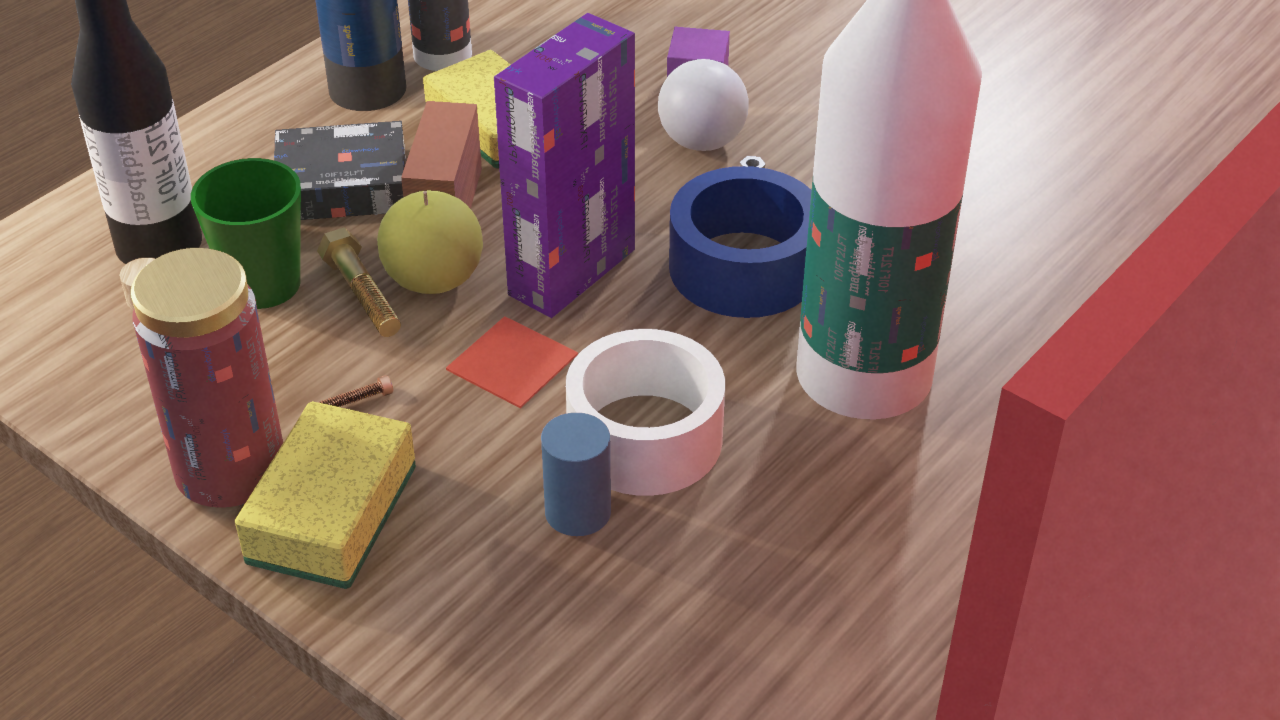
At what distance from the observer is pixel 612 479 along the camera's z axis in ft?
3.46

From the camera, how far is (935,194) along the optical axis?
988mm

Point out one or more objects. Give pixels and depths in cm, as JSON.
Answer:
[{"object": "bolt", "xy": [358, 278], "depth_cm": 117.2}, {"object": "box", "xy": [567, 162], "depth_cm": 110.3}]

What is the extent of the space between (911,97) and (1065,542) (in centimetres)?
44.6

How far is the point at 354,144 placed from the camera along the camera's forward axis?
1.27m

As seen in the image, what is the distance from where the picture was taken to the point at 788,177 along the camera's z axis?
1206mm

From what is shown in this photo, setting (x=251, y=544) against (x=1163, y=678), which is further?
(x=251, y=544)

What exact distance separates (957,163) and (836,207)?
7.3 cm

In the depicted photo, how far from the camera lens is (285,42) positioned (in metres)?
3.04

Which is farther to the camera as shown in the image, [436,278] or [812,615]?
[436,278]

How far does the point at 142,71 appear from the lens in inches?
43.88

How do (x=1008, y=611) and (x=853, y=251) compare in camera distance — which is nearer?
(x=1008, y=611)

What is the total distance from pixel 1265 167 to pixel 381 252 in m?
0.71

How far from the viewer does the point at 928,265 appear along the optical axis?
1.03 m

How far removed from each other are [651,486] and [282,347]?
0.27 m

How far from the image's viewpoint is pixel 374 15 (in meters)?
1.29

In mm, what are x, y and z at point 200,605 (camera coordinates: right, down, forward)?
(-535, 299, 2140)

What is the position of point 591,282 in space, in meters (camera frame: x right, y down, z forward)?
(-0.033, -0.053, 1.193)
